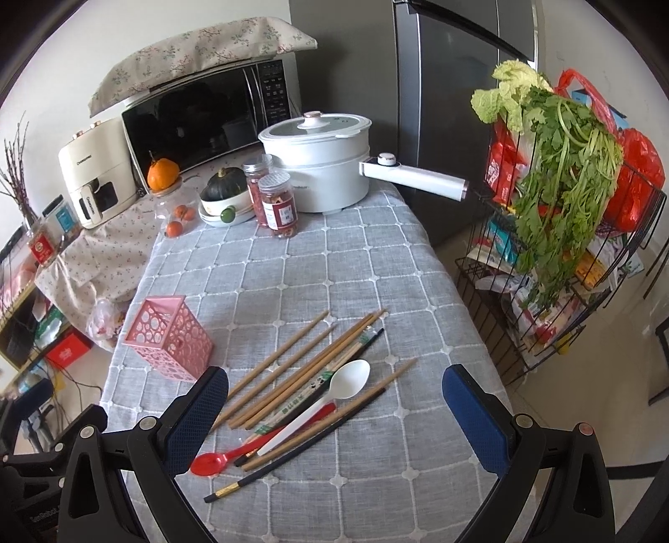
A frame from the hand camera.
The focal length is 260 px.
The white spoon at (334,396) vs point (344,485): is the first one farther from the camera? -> yes
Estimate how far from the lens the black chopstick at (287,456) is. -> Around 9.1 inches.
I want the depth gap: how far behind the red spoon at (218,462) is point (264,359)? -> About 3.8 inches further away.
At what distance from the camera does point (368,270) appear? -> Close to 16.2 inches.
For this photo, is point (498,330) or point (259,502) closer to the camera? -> The closer one is point (259,502).
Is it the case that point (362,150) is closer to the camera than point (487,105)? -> no
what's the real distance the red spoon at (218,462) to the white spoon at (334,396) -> My estimate is 6.3 inches.
